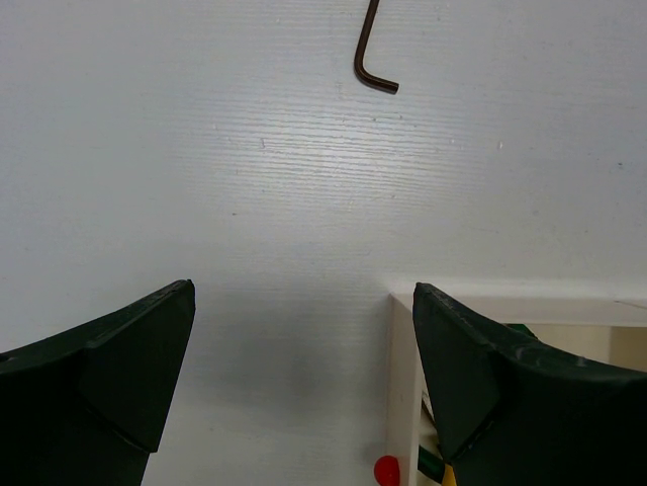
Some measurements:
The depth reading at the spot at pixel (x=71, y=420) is 7.7 centimeters.
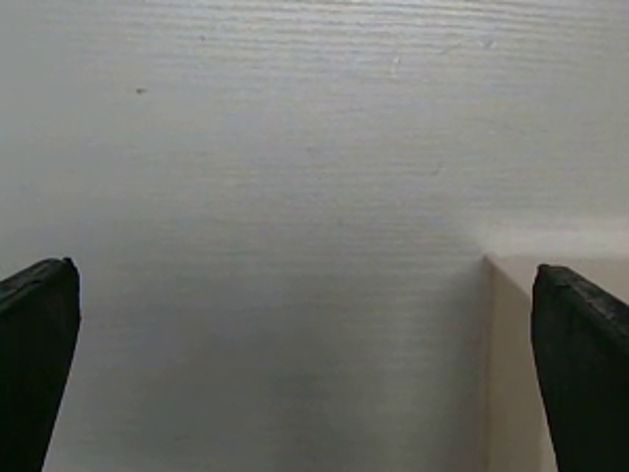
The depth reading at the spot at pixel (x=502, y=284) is 25.8 centimeters.
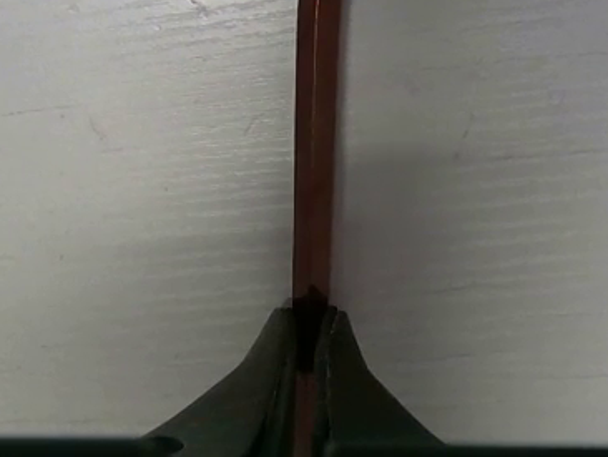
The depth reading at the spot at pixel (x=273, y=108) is 13.4 centimeters.
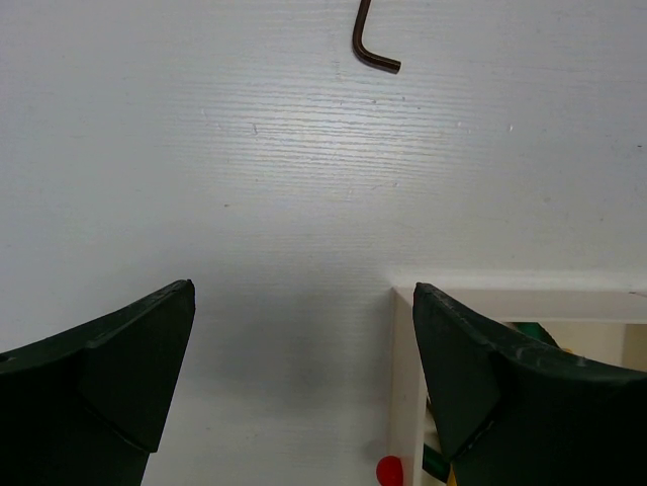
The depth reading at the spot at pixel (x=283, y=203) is 26.1 centimeters.
